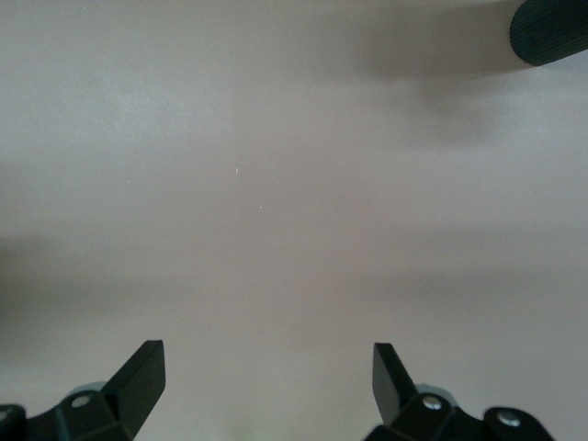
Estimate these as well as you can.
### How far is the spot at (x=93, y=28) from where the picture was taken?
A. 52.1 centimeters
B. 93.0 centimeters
A

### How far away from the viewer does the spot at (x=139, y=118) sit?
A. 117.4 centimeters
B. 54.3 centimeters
B

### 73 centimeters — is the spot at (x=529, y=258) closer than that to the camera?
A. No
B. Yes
B

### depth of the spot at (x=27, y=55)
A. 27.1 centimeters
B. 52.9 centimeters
B

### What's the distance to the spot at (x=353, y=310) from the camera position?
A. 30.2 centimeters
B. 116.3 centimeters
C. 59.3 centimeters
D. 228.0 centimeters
C

